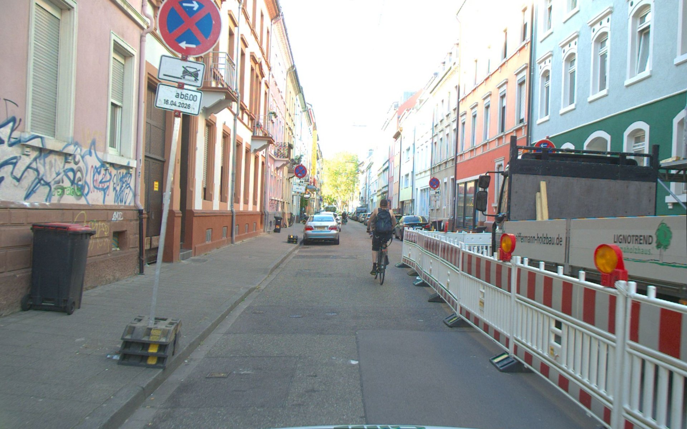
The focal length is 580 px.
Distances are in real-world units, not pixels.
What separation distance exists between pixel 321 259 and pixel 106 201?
936 cm

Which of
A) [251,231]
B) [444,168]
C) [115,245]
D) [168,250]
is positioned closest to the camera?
[115,245]

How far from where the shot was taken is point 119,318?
7.13 meters

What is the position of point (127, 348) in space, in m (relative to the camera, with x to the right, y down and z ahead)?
(-2.21, 1.30, 5.75)

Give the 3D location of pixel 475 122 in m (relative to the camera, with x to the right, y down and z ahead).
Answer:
(7.51, -5.02, 34.25)

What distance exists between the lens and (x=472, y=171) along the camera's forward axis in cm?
3416

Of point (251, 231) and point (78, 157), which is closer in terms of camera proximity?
point (78, 157)

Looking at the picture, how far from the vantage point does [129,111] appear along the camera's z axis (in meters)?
10.8

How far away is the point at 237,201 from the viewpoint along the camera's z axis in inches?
930

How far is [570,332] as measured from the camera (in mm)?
4735

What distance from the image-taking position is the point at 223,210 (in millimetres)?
20060

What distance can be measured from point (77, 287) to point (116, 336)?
1.41m

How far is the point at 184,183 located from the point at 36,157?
827 cm

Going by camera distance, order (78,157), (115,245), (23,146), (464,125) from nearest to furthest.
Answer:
1. (23,146)
2. (78,157)
3. (115,245)
4. (464,125)

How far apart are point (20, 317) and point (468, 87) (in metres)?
32.3

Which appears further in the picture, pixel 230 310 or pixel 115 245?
pixel 115 245

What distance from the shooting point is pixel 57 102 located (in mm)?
8120

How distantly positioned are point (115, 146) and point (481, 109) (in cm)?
2521

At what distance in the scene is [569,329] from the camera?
475 cm

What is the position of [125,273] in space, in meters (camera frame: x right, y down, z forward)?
(-4.01, 1.07, 10.37)

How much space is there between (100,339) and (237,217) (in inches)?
661

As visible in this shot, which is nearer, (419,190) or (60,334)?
(60,334)

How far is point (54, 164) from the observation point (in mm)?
7759
